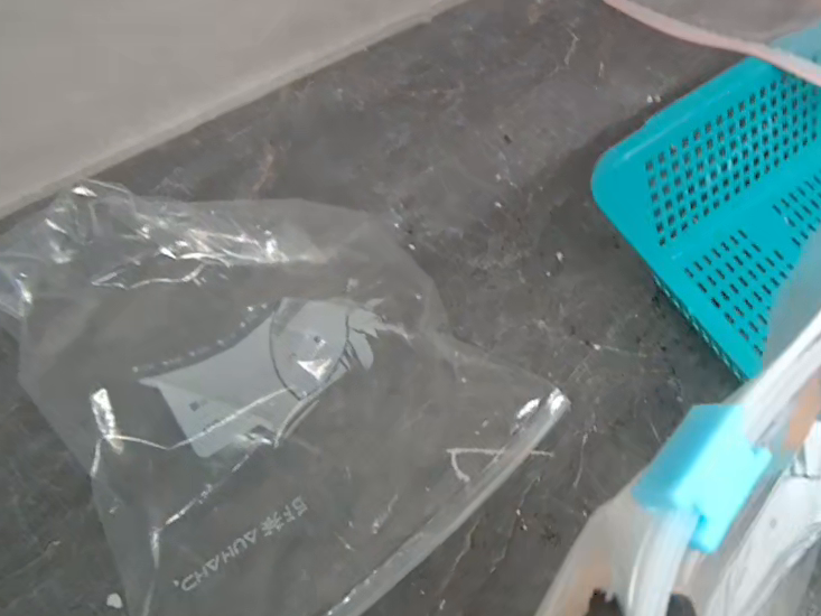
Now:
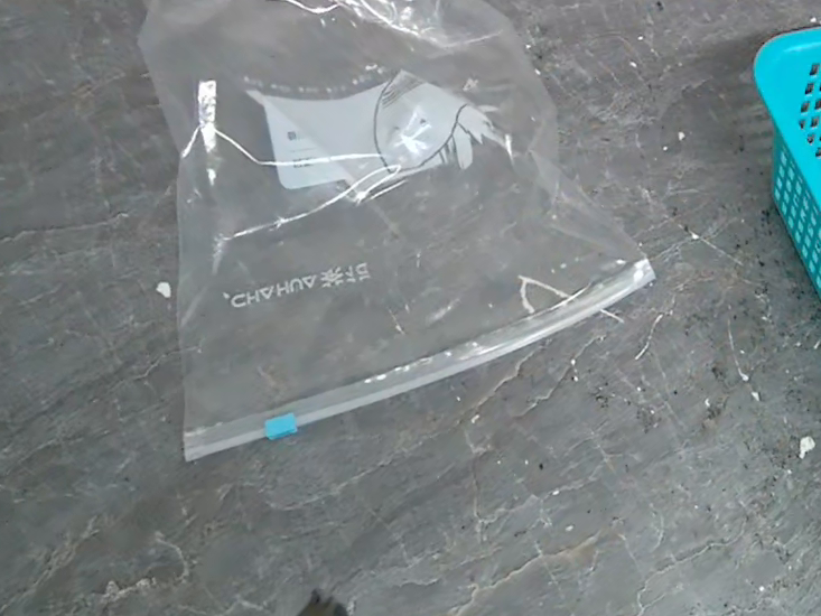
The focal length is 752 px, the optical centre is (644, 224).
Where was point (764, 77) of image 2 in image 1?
[602, 195]
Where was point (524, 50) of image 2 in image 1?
[392, 234]
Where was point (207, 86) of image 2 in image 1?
[99, 396]
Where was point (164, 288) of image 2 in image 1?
[114, 599]
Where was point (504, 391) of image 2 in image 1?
[463, 567]
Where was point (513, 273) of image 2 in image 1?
[440, 450]
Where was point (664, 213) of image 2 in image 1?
[563, 336]
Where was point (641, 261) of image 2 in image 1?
[553, 392]
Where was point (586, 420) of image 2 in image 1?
[544, 563]
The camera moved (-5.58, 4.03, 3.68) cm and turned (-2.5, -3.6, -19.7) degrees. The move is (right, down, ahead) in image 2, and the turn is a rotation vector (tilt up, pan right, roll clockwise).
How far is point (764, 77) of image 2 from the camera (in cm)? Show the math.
In image 1: (602, 195)
Lens distortion: small, but non-square pixels can throw off triangulation
Estimated depth ~ 43.0 cm
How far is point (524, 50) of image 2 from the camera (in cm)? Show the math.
In image 1: (392, 234)
Lens distortion: small, but non-square pixels can throw off triangulation
Estimated depth ~ 55.2 cm
